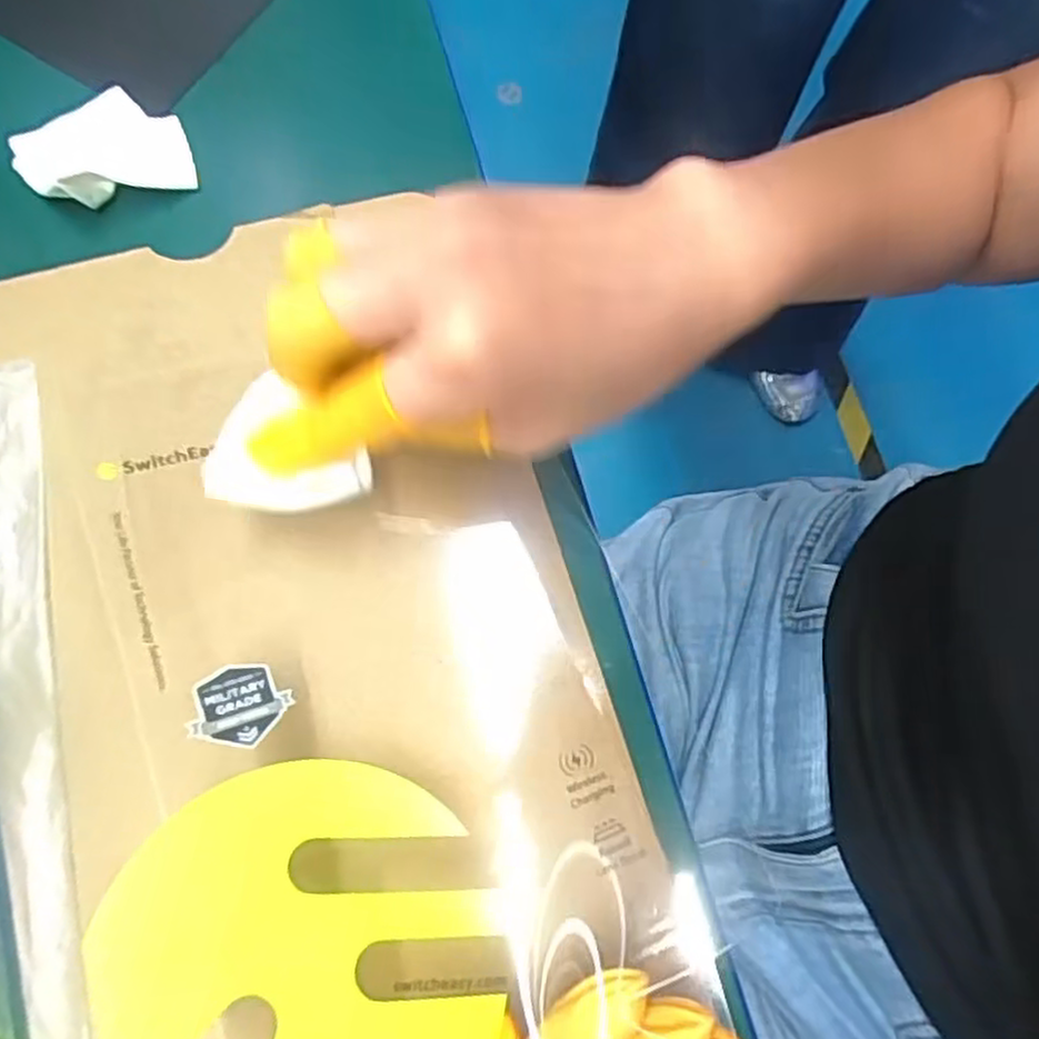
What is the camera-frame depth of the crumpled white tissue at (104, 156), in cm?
29.1
